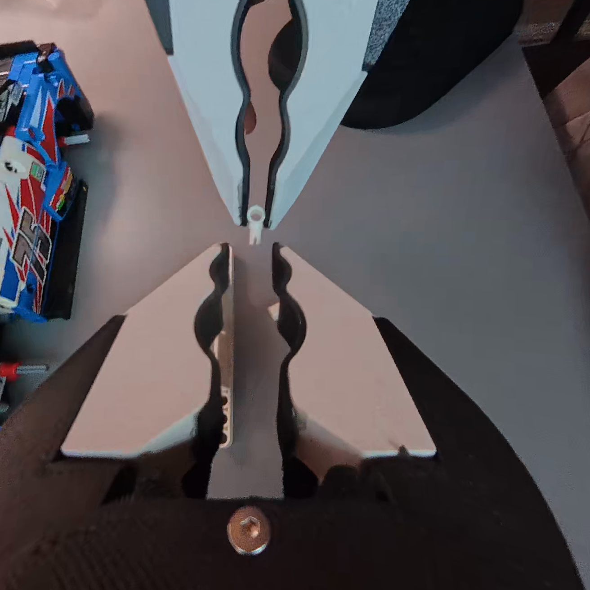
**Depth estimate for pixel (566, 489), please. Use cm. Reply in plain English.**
Looks like 16.2cm.

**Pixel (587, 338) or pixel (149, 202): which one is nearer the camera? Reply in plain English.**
Going with pixel (587, 338).

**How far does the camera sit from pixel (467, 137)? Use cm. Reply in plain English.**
Looks like 23.8cm.

